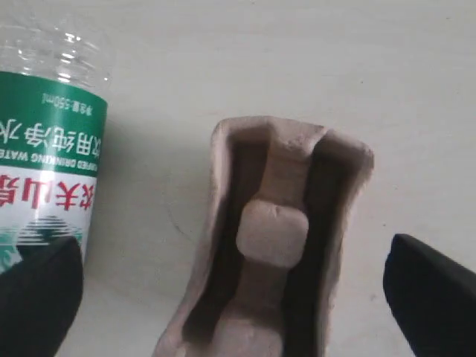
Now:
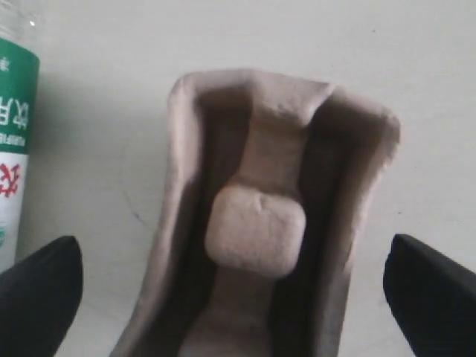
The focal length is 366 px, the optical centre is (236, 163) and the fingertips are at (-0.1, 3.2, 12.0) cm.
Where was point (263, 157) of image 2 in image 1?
[278, 179]
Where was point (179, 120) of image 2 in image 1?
[218, 151]
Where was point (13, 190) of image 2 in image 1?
[88, 205]
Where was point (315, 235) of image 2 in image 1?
[316, 239]
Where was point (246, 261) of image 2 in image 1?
[266, 255]
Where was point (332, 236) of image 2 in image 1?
[328, 238]
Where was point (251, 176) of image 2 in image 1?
[269, 193]
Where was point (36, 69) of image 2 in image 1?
[105, 112]
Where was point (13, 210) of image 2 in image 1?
[87, 220]
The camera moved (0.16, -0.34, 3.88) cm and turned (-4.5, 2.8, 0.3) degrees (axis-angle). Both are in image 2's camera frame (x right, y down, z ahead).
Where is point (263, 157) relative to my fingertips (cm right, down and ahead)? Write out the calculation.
Match in image 1: (278, 179)
Lens distortion: small
Corrected for the turn = (278, 179) rotated by (4.5, -2.8, -0.3) degrees = (260, 150)
Shift in y = 150 - 157 = -7 px, too small to triangulate
Depth by eye ≈ 10.8 cm
Right of the camera = (x - centre x) · depth / focal length = (263 - 236) · 10.8 / 366 = 0.8 cm
Down from the camera = (y - centre y) · depth / focal length = (157 - 163) · 10.8 / 366 = -0.2 cm
Offset = (right, down, depth) - fingertips = (0.8, -0.2, 10.8) - (-0.1, 3.2, 12.0) = (0.9, -3.4, -1.2) cm
Between the fingers? no
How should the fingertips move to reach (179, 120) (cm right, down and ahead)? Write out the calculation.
Match in image 1: (218, 151)
Lens distortion: small
Corrected for the turn = (218, 151) rotated by (4.5, -2.8, -0.3) degrees = (200, 122)
Shift in x = 200 - 179 = 21 px
Pixels from centre = 200 - 236 = -36 px
Depth = (focal length · move right - pixels from centre · move ahead) / shift = (366 · 0.16 - (-36) · 3.88) / 21 = (58.56 - (-139.68)) / 21 = 198.24 / 21 = 9.4 cm
Right of the camera = (x - centre x) · depth / focal length = (179 - 236) · 9.4 / 366 = -1.5 cm
Down from the camera = (y - centre y) · depth / focal length = (120 - 163) · 9.4 / 366 = -1.1 cm
Offset = (right, down, depth) - fingertips = (-1.5, -1.1, 9.4) - (-0.1, 3.2, 12.0) = (-1.4, -4.3, -2.6) cm
Between the fingers? no
